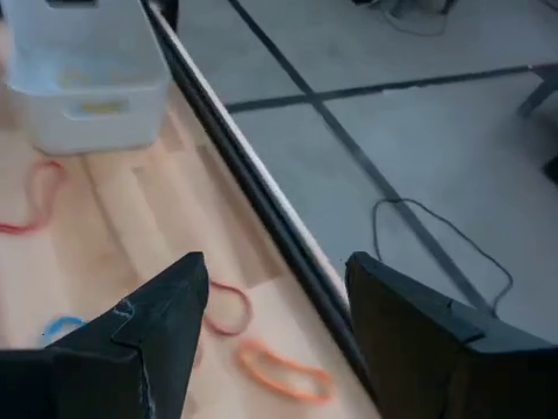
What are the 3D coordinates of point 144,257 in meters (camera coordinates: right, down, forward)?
(-0.117, 0.042, 0.320)

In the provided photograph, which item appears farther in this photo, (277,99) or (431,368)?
(277,99)

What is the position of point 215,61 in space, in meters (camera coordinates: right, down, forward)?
(-0.342, -0.794, 1.993)

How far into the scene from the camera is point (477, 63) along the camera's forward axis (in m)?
2.849

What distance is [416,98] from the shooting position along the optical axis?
2325mm

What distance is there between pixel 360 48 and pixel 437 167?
1.039 meters

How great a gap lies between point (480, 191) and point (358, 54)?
114.5 centimetres

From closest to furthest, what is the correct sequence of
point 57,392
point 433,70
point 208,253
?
point 57,392
point 208,253
point 433,70

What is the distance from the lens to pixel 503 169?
6.960 feet

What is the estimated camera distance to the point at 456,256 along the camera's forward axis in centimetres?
163.1

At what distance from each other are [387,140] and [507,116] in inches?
40.77

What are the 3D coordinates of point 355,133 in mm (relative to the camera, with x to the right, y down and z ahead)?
(379, -385, 1947)

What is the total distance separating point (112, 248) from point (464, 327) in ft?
0.997

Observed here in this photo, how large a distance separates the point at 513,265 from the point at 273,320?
170.4cm

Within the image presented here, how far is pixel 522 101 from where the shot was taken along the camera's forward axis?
2.667 meters

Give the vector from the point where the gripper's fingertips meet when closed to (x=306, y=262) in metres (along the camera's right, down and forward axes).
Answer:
(0.023, 0.030, 0.238)

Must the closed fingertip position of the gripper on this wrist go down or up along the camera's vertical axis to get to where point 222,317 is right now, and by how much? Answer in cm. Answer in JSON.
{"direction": "down", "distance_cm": 7.1}

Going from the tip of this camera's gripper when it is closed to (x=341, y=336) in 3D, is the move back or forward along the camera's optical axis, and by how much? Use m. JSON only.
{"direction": "forward", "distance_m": 0.209}

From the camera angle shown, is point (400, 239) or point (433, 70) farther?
point (433, 70)

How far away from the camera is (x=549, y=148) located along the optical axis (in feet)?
7.821

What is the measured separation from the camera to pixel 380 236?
5.173 ft

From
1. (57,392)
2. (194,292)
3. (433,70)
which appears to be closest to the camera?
(57,392)

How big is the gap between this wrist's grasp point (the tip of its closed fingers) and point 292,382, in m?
0.219

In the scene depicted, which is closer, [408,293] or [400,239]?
[408,293]

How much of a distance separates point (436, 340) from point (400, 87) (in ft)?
8.204

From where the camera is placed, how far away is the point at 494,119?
7.971ft

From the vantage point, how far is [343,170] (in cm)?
175.2
